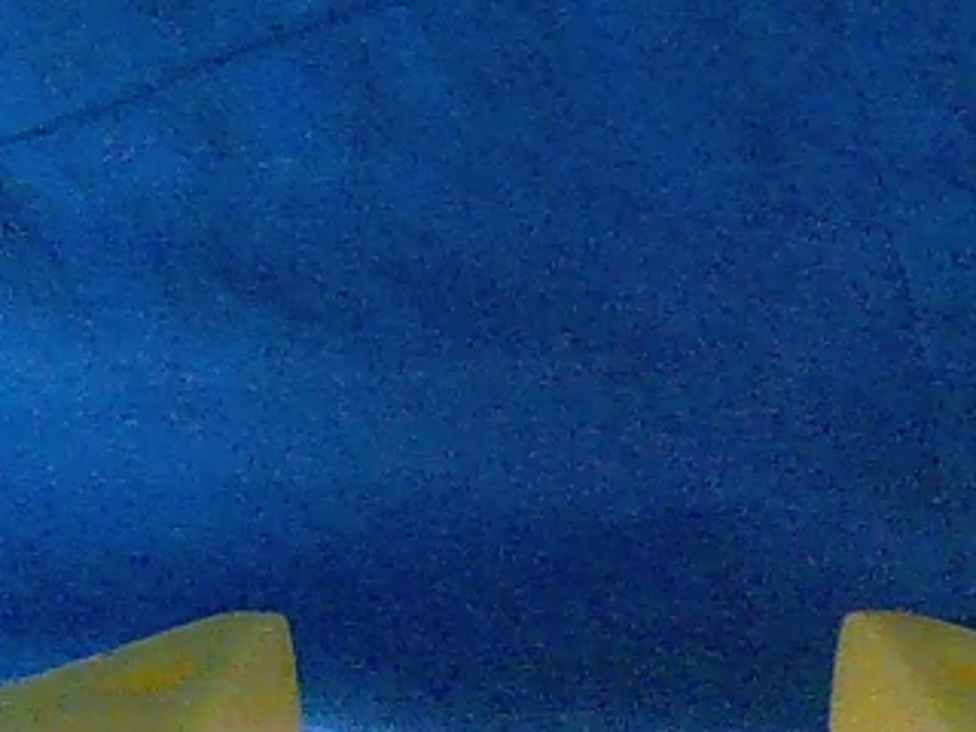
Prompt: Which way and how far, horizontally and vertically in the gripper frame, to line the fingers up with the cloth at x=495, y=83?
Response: 0.005 metres to the left and 0.040 metres up

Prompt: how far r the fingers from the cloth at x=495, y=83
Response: approx. 0.046 metres

